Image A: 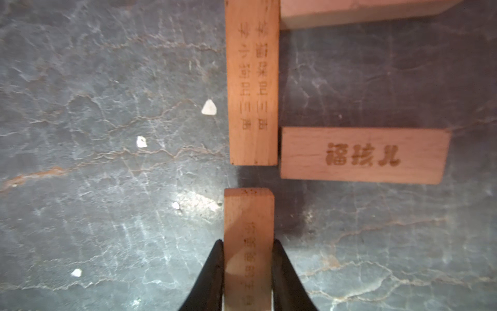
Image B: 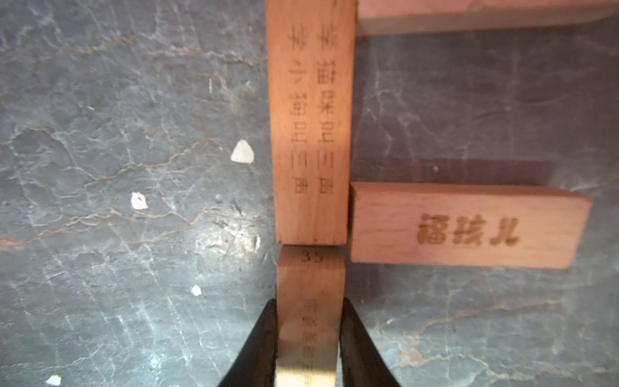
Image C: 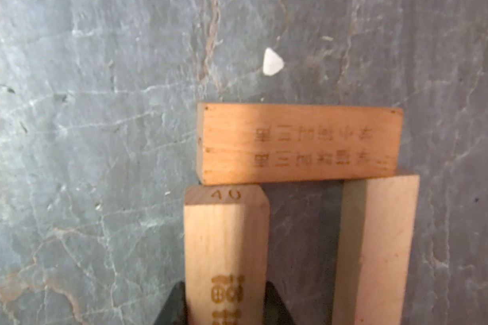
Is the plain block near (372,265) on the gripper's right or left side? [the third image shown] right
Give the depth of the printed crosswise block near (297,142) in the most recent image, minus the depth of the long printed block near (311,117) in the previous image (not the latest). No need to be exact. 3 cm
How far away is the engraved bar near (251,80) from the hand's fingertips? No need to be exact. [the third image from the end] 8 cm
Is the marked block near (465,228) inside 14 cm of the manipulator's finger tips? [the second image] yes
